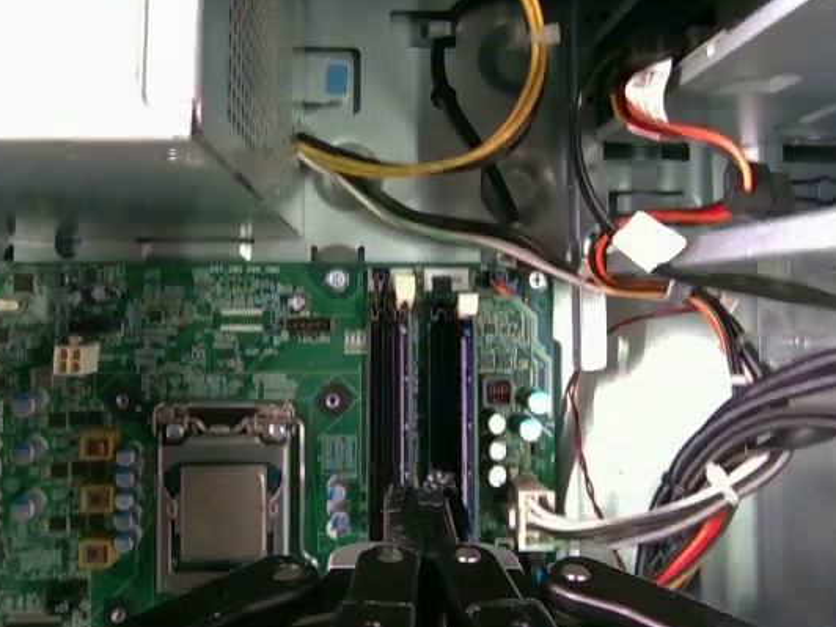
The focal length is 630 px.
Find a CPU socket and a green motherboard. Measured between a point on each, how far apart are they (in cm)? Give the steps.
CPU socket: at (228, 456), depth ≈ 21.9 cm
Green motherboard: at (106, 434), depth ≈ 21.6 cm
Difference across the image ≈ 4.3 cm
Depth difference = 21.9 − 21.6 = 0.3 cm
Distance = √(difference across the image² + depth difference²) = √(4.3² + 0.3²) = 4.3 cm
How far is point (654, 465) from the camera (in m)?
0.242
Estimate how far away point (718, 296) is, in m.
0.210
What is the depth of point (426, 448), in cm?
22.0
